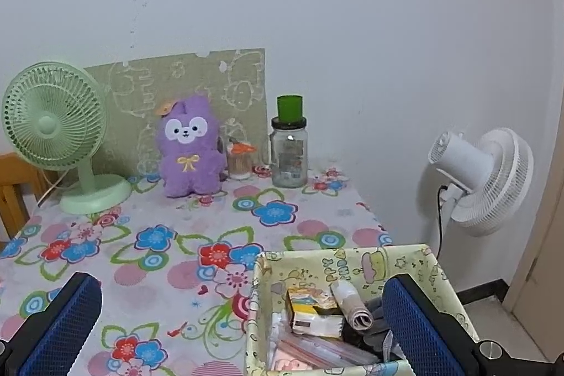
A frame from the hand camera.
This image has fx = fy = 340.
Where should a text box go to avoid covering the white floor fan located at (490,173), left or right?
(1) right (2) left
(2) left
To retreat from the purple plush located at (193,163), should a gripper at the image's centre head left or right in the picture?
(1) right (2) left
(1) right
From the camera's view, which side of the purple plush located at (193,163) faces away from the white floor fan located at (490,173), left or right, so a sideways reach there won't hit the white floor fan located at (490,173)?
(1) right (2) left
(2) left
